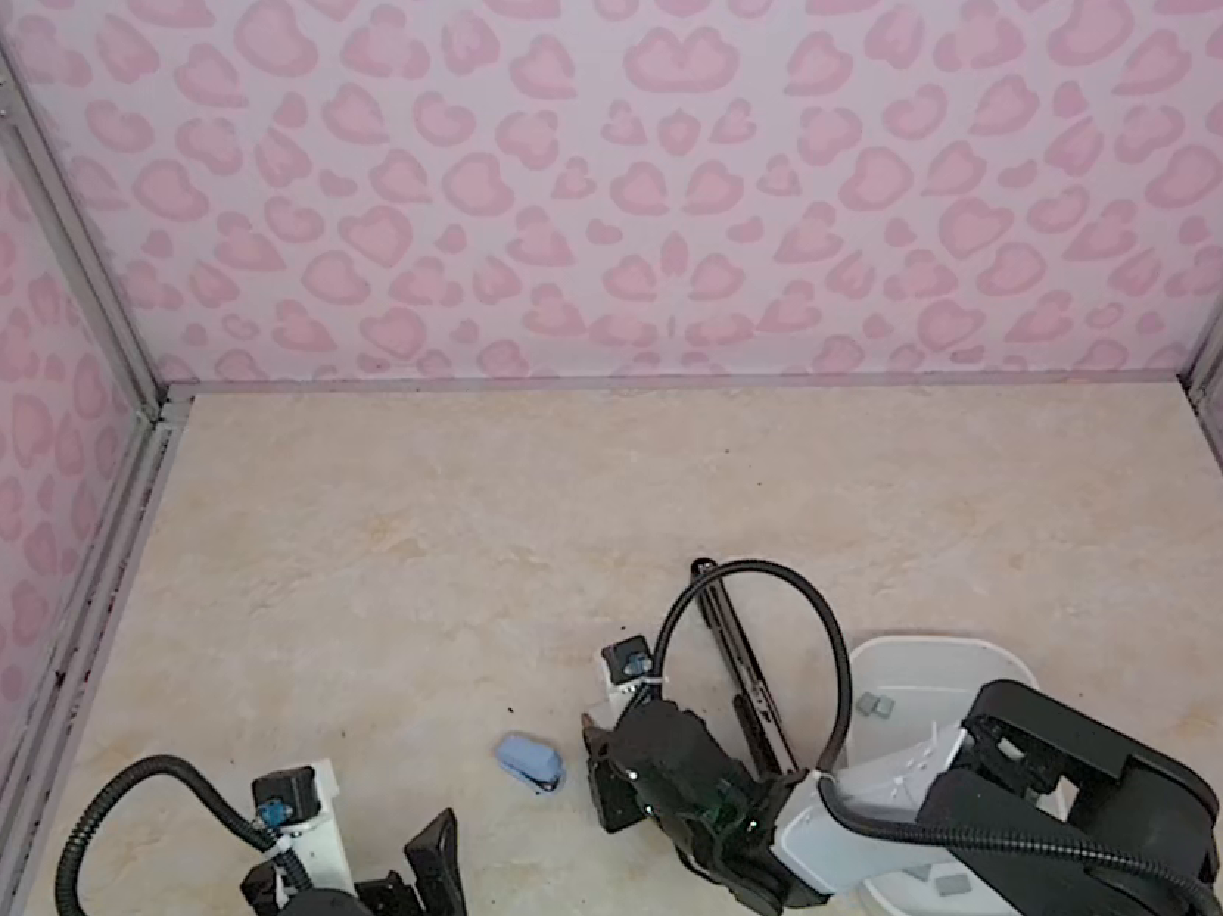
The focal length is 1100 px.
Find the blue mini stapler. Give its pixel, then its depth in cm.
(540, 766), 91.5 cm
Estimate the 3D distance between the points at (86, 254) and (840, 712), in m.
0.86
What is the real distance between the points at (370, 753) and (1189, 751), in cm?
71.0
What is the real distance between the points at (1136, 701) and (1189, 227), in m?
0.49
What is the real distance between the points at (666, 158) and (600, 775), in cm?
57.9
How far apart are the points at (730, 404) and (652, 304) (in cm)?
14.0
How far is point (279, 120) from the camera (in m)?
1.02
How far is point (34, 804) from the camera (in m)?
0.95
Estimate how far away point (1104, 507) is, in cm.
112.7
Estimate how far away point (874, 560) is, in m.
1.08
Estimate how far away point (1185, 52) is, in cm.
97.7
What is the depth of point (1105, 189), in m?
1.08
